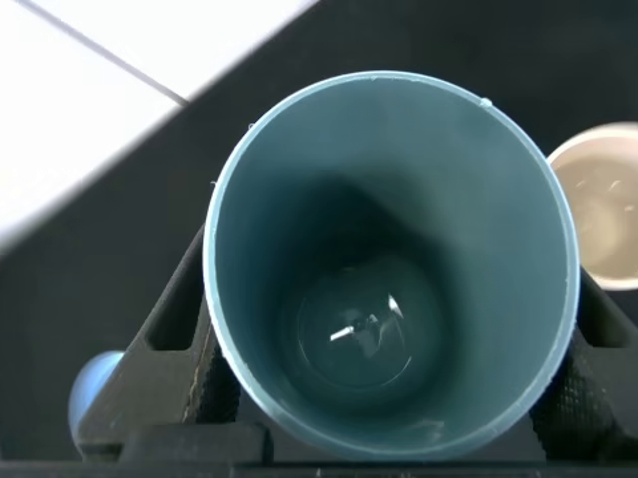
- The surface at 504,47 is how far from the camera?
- 31.8 centimetres
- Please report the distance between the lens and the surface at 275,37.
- 40.5 centimetres
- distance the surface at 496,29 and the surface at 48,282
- 51.2 centimetres
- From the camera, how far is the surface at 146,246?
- 43.4 centimetres
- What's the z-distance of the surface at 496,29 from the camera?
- 32.3 centimetres
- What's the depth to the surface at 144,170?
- 44.9 centimetres
